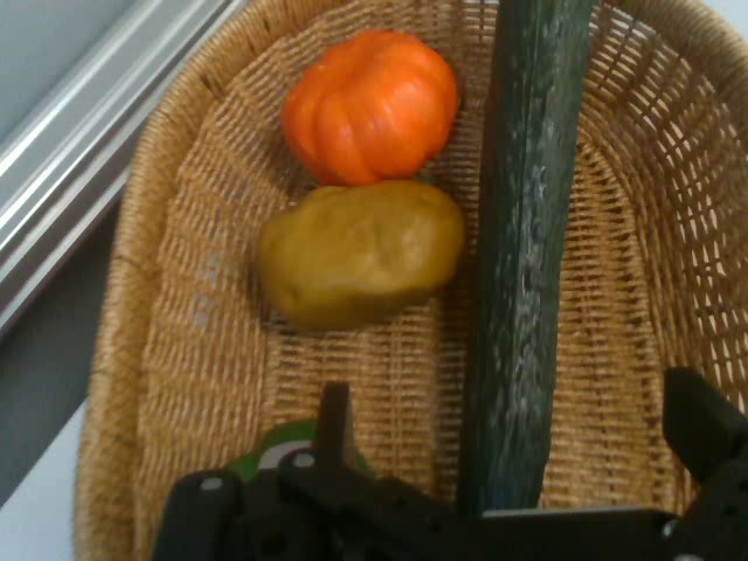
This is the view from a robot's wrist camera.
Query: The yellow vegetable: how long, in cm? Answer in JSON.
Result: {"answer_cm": 8.8}
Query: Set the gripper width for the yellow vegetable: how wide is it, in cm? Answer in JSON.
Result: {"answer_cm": 5.7}
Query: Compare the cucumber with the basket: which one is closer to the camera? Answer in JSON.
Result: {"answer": "cucumber"}
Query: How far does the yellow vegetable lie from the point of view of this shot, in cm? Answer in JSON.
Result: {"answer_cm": 28.8}
